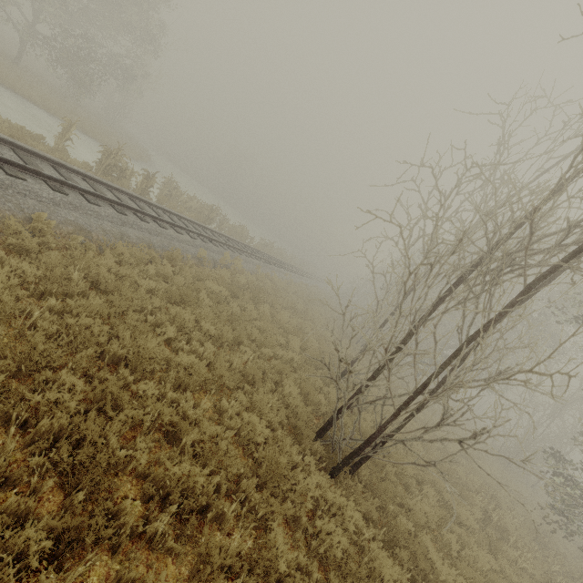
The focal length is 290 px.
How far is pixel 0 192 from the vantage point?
6.12 metres

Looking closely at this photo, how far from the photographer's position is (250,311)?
11.0 m

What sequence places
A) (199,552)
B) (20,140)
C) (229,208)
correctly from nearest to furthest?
(199,552) → (20,140) → (229,208)

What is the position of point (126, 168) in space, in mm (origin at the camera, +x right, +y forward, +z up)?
(-8012, 14125, 5981)

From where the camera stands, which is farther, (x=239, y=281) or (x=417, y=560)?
(x=239, y=281)

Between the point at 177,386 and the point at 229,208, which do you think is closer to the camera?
the point at 177,386

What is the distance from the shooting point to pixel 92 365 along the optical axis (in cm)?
423

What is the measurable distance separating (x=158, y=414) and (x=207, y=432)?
0.77 m

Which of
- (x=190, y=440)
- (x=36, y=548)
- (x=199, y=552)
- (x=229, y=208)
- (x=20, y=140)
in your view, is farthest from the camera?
(x=229, y=208)

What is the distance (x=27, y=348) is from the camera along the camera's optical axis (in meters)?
3.68

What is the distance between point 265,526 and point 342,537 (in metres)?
1.20

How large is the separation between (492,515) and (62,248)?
14948 mm

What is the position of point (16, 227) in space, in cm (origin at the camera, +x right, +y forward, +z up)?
(-514, 545, 120)

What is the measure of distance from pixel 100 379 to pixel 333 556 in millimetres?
4472

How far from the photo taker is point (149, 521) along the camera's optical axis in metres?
3.29

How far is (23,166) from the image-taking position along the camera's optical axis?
23.2ft

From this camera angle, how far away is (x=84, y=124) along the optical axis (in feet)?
71.2

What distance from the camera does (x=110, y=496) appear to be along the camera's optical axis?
3.00 m

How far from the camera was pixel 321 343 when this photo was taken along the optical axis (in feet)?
45.4

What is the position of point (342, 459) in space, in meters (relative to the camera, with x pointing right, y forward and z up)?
(1.10, 6.32, -3.64)

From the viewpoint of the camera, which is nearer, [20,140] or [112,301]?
[112,301]
